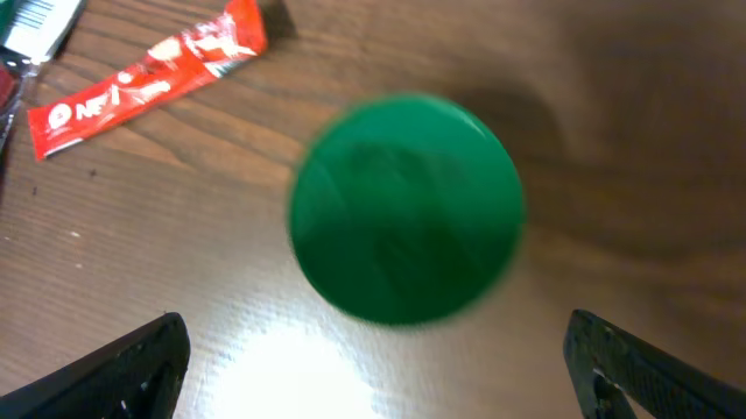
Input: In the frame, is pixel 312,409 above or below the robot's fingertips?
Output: below
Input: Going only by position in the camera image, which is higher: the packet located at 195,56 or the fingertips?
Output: the packet located at 195,56
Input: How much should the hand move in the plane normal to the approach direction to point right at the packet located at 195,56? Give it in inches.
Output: 3.5 in left; 2.4 in up
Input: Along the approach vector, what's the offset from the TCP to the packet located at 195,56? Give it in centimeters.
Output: 13.2 cm
